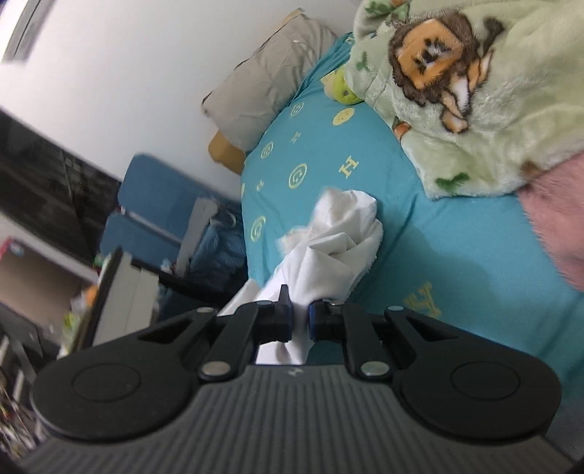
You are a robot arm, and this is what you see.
Question: Give me the range from the camera to the lion-print fleece blanket at pixel (x=467, y=95).
Answer: 9.3 inches

Question: Give me the range from the camera to the spot at (x=258, y=195).
Answer: 34.7 inches

Question: Give me the range from the camera to the spot at (x=235, y=48).
Answer: 43.5 inches

Question: Give me the range from the camera to the teal bedsheet at pixel (x=456, y=263).
Answer: 10.7 inches

